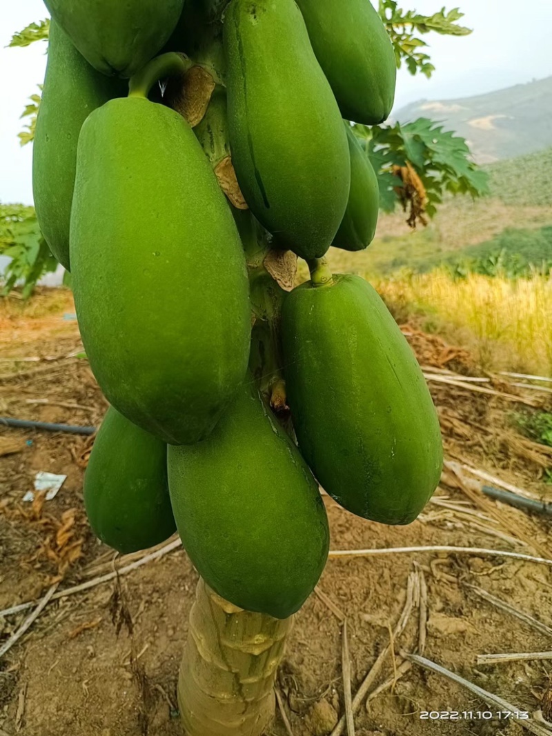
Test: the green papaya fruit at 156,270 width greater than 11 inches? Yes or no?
No.

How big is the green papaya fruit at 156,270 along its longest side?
Approx. 10.5 inches.

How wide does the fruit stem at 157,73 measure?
Approx. 0.7 inches.

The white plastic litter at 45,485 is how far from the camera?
Approx. 55.1 inches.

